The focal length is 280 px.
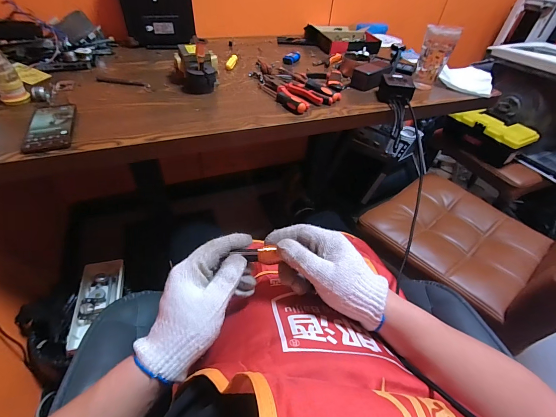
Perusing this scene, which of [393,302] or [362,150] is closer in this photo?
[393,302]

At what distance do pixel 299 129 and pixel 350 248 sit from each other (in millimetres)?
918

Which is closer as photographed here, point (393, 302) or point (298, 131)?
point (393, 302)

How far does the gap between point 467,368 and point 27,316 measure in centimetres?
98.6

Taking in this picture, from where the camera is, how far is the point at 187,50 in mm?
691

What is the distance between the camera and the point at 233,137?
3.968ft

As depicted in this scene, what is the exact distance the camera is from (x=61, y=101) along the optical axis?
600mm

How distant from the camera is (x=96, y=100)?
621mm

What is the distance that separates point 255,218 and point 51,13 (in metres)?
0.927

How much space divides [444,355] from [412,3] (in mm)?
1639

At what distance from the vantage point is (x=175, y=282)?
0.991 feet

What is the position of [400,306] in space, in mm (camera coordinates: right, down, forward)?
(135, 108, 314)

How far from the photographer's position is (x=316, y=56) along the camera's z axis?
3.094 feet

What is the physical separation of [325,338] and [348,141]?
3.569ft

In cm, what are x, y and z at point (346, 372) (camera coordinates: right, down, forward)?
(6.0, 14.5, 25.2)

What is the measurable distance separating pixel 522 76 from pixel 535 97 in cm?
8.8

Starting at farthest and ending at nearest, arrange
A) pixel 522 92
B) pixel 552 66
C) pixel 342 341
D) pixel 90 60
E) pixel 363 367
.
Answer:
pixel 522 92 → pixel 552 66 → pixel 90 60 → pixel 342 341 → pixel 363 367

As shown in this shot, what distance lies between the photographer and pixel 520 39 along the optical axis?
51.89 inches

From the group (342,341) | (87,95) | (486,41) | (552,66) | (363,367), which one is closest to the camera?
(363,367)

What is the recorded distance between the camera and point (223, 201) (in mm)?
1230

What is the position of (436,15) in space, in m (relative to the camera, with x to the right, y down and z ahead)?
(0.726, -0.886, 1.307)

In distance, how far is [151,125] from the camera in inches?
22.72
